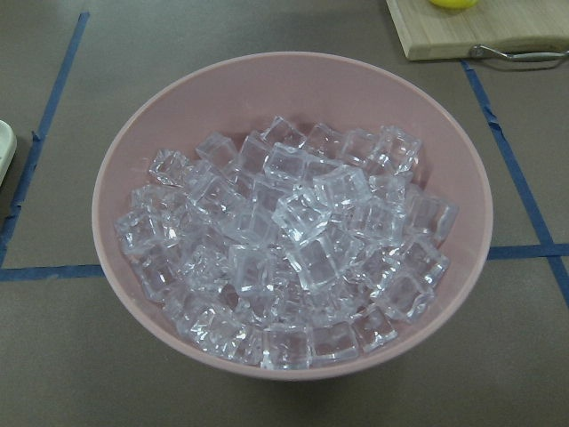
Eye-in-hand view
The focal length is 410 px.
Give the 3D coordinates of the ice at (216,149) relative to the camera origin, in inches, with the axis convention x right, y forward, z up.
-1.8, 10.8, 1.7
